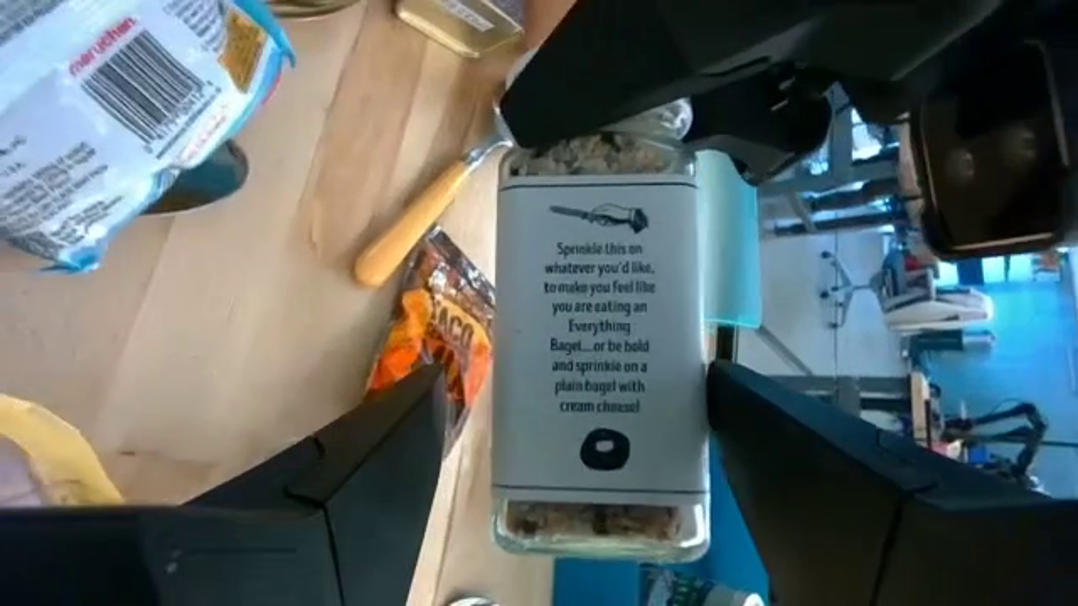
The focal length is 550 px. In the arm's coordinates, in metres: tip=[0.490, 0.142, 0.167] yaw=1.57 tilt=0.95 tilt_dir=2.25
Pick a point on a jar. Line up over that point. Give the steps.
Jar: at (600, 411)
Spot straight below the gripper: (590, 392)
Gap right in the picture ~ -0.003 m
Gap up in the picture ~ -0.003 m
Picture right, in the arm's axes = (cos(yaw), sin(yaw)) = (cos(1.57), sin(1.57)) = (0.001, 1.000)
Picture up, in the arm's axes = (-sin(yaw), cos(yaw)) = (-1.000, 0.001)
Move = gap right * picture right + gap up * picture up = -0.003 * (0.001, 1.000) + (-0.003) * (-1.000, 0.001) = (0.003, -0.003) m
Target = tip + move = (0.490, 0.142) + (0.003, -0.003) = (0.493, 0.139) m
Length of the move = sqrt(0.003**2 + (-0.003)**2) = 0.004 m
Already lined up (within 0.02 m)? 0.004 < 0.02, so yes
